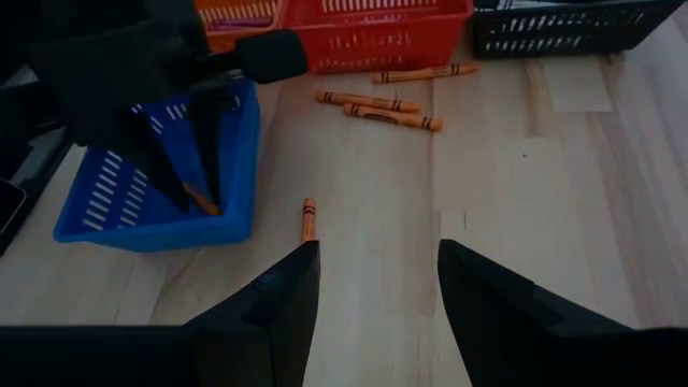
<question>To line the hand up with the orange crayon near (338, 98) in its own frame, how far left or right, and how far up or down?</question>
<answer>Left 1.9 cm, up 2.7 cm.</answer>
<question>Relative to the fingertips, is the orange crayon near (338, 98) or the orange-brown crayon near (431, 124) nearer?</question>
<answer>The orange-brown crayon.</answer>
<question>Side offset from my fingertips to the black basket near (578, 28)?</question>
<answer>Right 16.8 cm.</answer>
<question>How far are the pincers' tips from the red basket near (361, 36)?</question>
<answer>22.6 cm.</answer>
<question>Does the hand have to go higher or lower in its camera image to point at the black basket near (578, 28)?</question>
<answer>Up.</answer>
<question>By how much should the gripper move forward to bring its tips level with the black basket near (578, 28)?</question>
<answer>19.9 cm.</answer>
